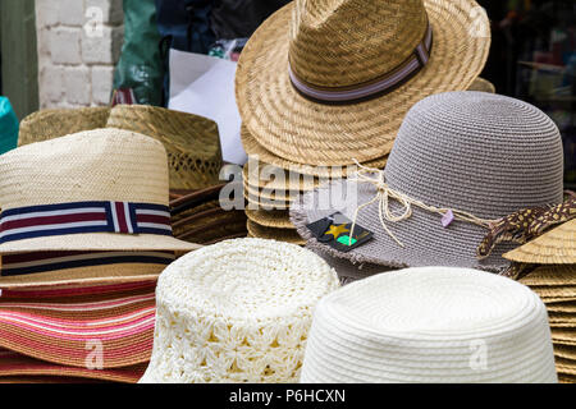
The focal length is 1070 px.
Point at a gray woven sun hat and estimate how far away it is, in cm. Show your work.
Location: (447, 177)
Edges: (309, 246), (557, 131)
Apparent size = sqrt((557 - 309)^2 + (246 - 131)^2) = 273 px
True size: about 28.0 cm
Distance = focal length * true size / apparent size = 1070 * 28.0 / 273 = 109.7 cm
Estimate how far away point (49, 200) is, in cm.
121.8
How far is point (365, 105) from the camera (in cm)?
133.6
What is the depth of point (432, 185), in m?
1.107
